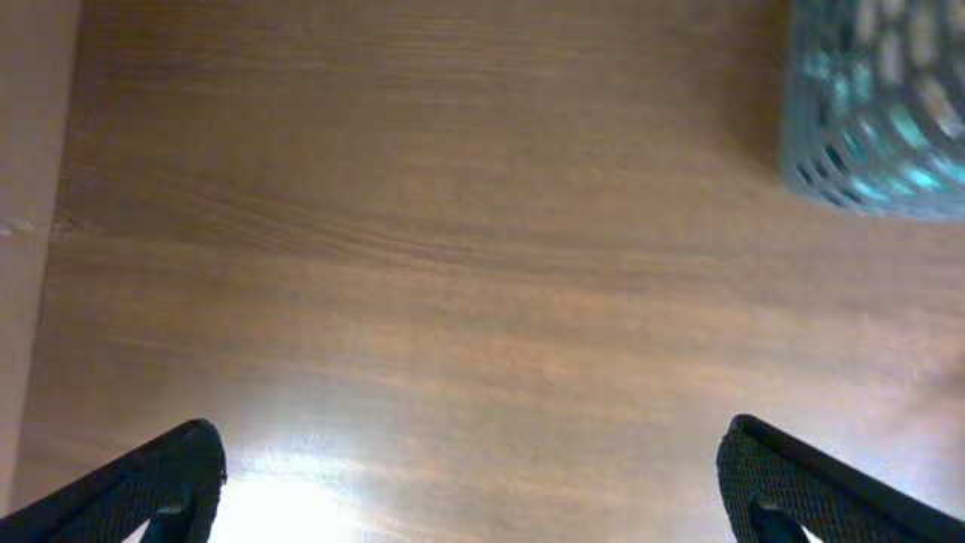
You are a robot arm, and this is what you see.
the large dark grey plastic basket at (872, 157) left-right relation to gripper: right
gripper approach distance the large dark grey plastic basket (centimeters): 18.7
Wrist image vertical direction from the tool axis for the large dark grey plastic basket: up
